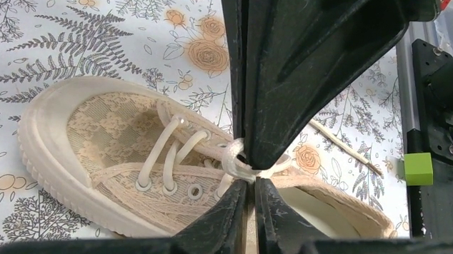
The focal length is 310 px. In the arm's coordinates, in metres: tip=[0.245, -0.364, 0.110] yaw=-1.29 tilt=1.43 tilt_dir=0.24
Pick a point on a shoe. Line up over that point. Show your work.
Shoe: at (122, 152)
Where the gripper would land: (252, 185)
Offset right in the image ≈ -0.069 m
Offset up in the image ≈ 0.038 m
Image right, in the arm's axes = (cos(yaw), sin(yaw)) = (cos(-1.29), sin(-1.29)) = (0.277, -0.961)
Image up, in the arm's axes = (-sin(yaw), cos(yaw)) = (0.961, 0.277)
Move = offset right × image right + offset up × image up = -0.069 × (0.277, -0.961) + 0.038 × (0.961, 0.277) = (0.017, 0.077) m
Goal = tip + move = (0.245, -0.364) + (0.017, 0.077) = (0.262, -0.287) m
Distance to move = √(0.017² + 0.077²) = 0.079 m
Lined up to begin with (within 0.02 m)? 0.079 ≥ 0.02, so no
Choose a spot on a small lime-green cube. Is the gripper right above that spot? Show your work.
Small lime-green cube: at (419, 160)
Where the gripper would land: (252, 185)
Offset right in the image ≈ 0.205 m
Offset up in the image ≈ 0.091 m
Image right, in the arm's axes = (cos(yaw), sin(yaw)) = (cos(-1.29), sin(-1.29)) = (0.277, -0.961)
Image up, in the arm's axes = (-sin(yaw), cos(yaw)) = (0.961, 0.277)
Move = offset right × image right + offset up × image up = 0.205 × (0.277, -0.961) + 0.091 × (0.961, 0.277) = (0.144, -0.172) m
Goal = tip + move = (0.245, -0.364) + (0.144, -0.172) = (0.389, -0.536) m
Distance to move = √(0.144² + (-0.172)²) = 0.224 m
Lined up (within 0.02 m)? 0.224 ≥ 0.02, so no
